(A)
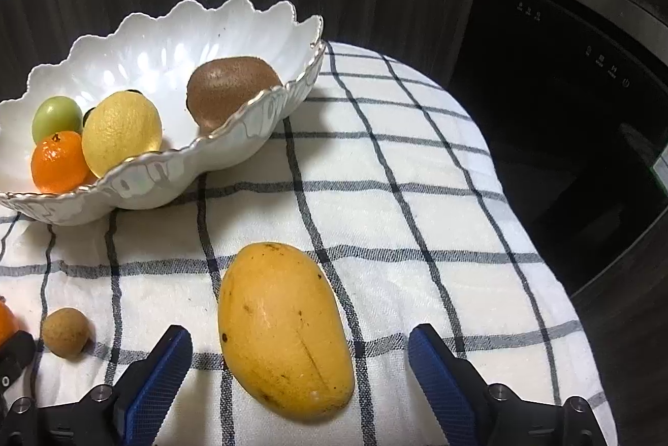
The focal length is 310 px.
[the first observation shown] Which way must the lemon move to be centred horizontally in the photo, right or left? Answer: right
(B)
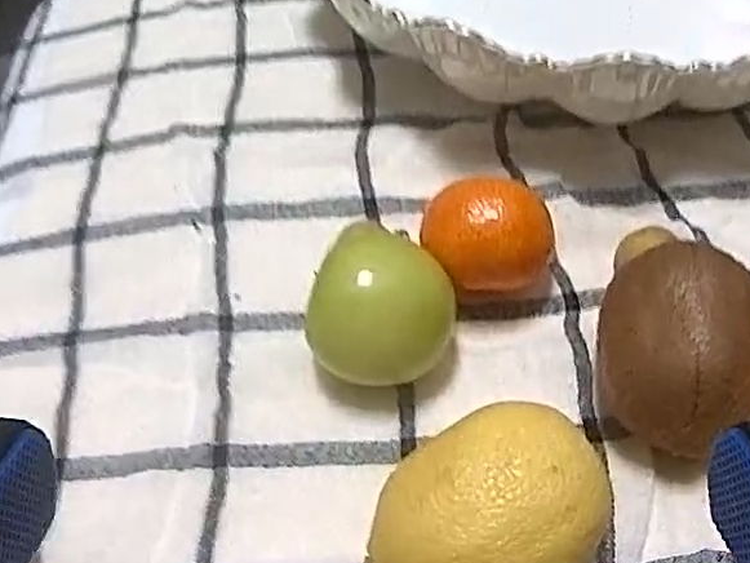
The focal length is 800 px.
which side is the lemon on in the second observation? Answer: right
